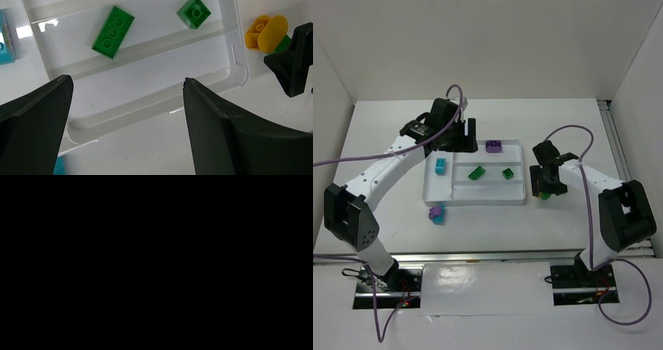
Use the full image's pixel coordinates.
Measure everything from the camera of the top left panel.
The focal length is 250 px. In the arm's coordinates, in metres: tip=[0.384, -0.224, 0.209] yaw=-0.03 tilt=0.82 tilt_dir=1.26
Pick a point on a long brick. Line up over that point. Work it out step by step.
Long brick: pixel (114, 31)
Going straight down, the gripper lands at: (92, 52)
Offset right in the picture ≈ 0.027 m
Offset up in the picture ≈ 0.028 m
Picture right, in the arm's axes = (cos(yaw), sin(yaw)) = (cos(-0.03), sin(-0.03)) = (1.000, -0.030)
Picture up, in the arm's axes = (-sin(yaw), cos(yaw)) = (0.030, 1.000)
Move = offset right * picture right + offset up * picture up = 0.027 * (1.000, -0.030) + 0.028 * (0.030, 1.000) = (0.028, 0.027) m
Goal = tip + move = (0.384, -0.224) + (0.028, 0.027) = (0.412, -0.197) m
Distance to move = sqrt(0.028^2 + 0.027^2) = 0.039 m
Lined up already (within 0.02 m)? 0.039 >= 0.02, so no
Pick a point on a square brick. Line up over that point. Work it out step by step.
Square brick: pixel (193, 12)
Going straight down, the gripper lands at: (92, 52)
Offset right in the picture ≈ 0.137 m
Offset up in the picture ≈ 0.054 m
Picture right, in the arm's axes = (cos(yaw), sin(yaw)) = (cos(-0.03), sin(-0.03)) = (1.000, -0.030)
Picture up, in the arm's axes = (-sin(yaw), cos(yaw)) = (0.030, 1.000)
Move = offset right * picture right + offset up * picture up = 0.137 * (1.000, -0.030) + 0.054 * (0.030, 1.000) = (0.139, 0.050) m
Goal = tip + move = (0.384, -0.224) + (0.139, 0.050) = (0.523, -0.174) m
Distance to move = sqrt(0.139^2 + 0.050^2) = 0.148 m
Lined up already (within 0.02 m)? 0.148 >= 0.02, so no
